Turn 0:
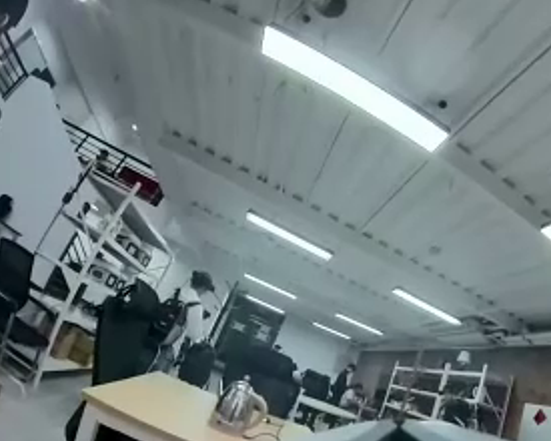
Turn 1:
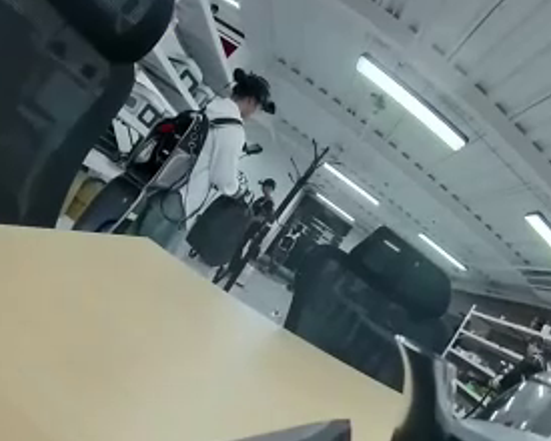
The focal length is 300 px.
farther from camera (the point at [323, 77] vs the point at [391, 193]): point at [391, 193]
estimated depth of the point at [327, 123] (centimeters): 325
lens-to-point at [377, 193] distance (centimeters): 345
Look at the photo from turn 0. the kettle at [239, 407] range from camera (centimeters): 80
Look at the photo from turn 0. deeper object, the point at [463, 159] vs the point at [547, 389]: point at [547, 389]
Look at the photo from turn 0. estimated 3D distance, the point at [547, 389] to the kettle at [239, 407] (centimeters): 298
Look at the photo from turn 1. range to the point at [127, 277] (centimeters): 39
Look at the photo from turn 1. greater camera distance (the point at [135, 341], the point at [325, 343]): point at [325, 343]
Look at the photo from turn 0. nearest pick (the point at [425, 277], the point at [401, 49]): point at [401, 49]
